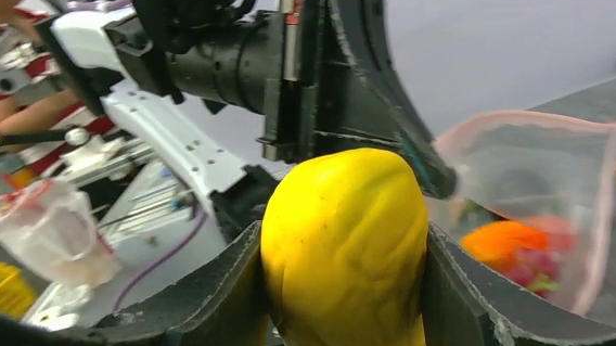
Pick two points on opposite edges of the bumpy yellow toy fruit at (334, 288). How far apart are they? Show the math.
Actual span: about 4.0 cm
Endpoints: (266, 288), (420, 288)
Span in pixels = 420 - 266 = 154 px
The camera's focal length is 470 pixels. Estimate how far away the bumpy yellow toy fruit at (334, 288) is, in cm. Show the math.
Distance = focal length * actual span / span in pixels = 470 * 4.0 / 154 = 12.2 cm
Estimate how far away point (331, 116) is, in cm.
26.3
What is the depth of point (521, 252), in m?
0.39
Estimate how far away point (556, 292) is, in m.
0.38
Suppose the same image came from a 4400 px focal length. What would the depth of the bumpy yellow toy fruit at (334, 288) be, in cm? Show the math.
Distance = focal length * actual span / span in pixels = 4400 * 4.0 / 154 = 114.3 cm
